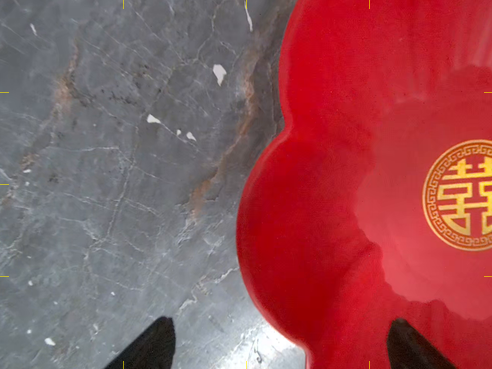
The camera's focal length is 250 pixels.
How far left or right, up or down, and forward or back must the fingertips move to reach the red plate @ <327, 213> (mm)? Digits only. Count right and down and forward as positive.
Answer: [25, -16, 50]
